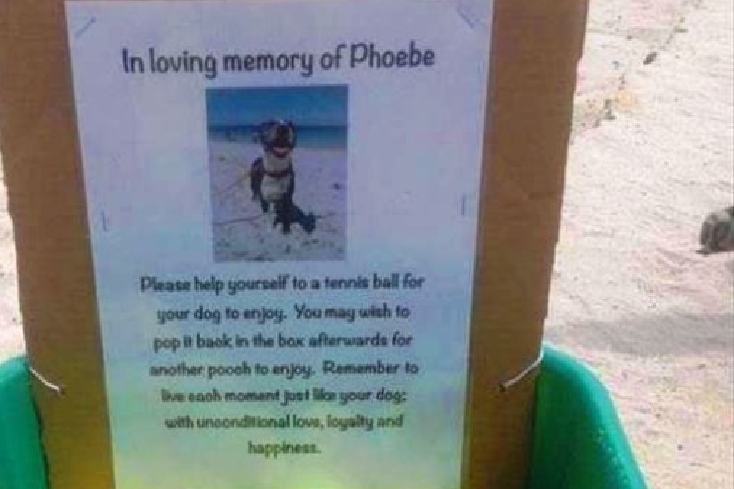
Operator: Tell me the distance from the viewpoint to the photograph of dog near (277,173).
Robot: Around 0.954 metres
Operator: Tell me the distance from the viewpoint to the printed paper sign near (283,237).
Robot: Around 0.975 metres
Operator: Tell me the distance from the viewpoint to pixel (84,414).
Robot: Around 1.036 metres
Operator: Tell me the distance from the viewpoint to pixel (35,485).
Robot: Around 1.063 metres
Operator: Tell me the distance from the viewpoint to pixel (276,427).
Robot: Around 1.033 metres
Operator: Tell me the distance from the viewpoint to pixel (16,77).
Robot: Around 0.942 metres
